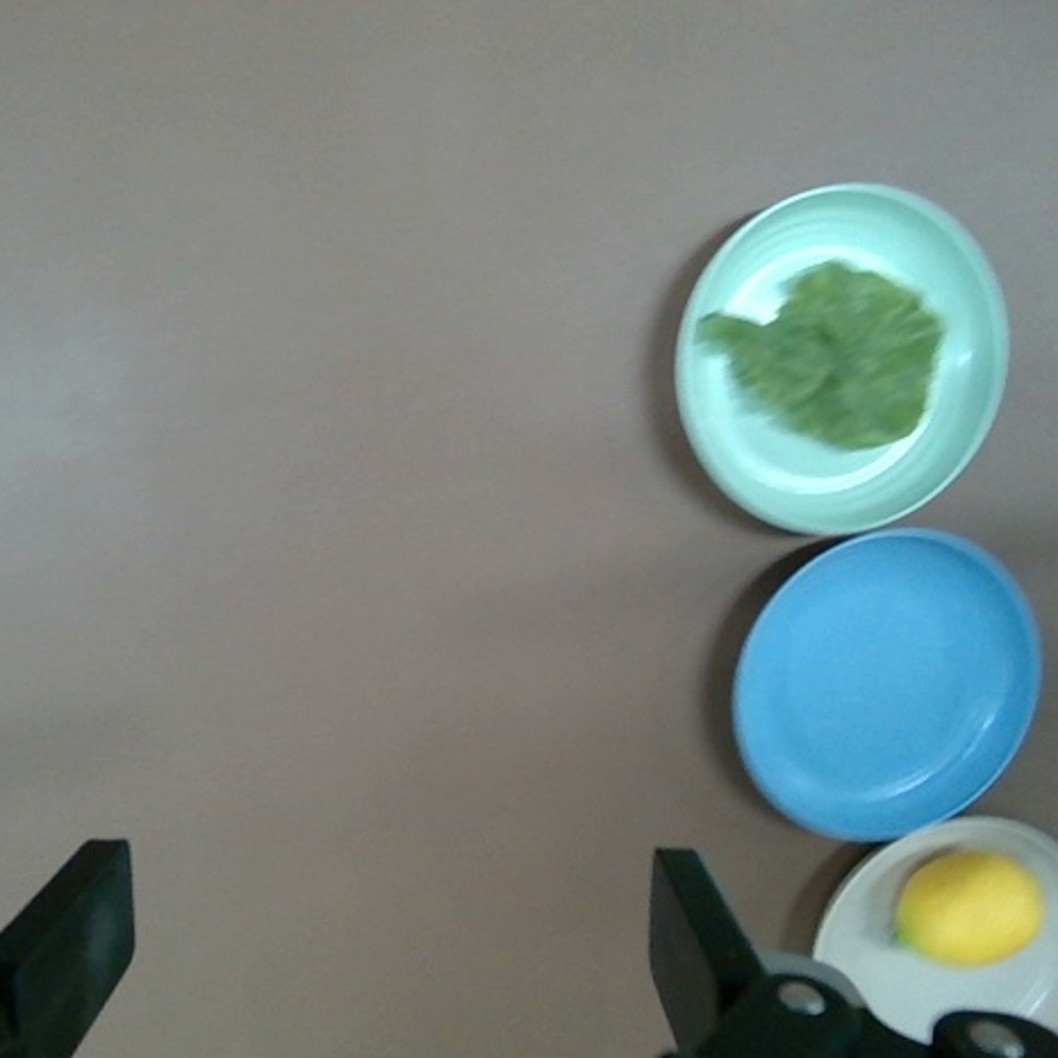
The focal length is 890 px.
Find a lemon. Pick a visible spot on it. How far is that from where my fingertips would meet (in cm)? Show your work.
Where the fingertips would meet: at (392, 889), depth ≈ 16.4 cm
Lemon: at (970, 908), depth ≈ 54.4 cm
Ahead = object depth - fingertip depth = 54.4 - 16.4 = 38.0 cm
Right of the fingertips ≈ 33.5 cm
Down from the fingertips ≈ 15.7 cm
Total distance = √(ahead² + right² + down²) = √(38.0² + 33.5² + 15.7²) = 53.0 cm
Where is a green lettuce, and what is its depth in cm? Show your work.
Location: (842, 362)
Opposite edges: (784, 422), (860, 271)
Size in the image = √((860 - 784)² + (422 - 271)²) = 169 px
Real size ≈ 9.9 cm
Distance = focal length · real size / size in the image = 890 · 9.9 / 169 = 52.1 cm
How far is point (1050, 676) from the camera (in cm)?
58.0
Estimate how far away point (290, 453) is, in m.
0.51
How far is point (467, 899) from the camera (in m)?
0.56
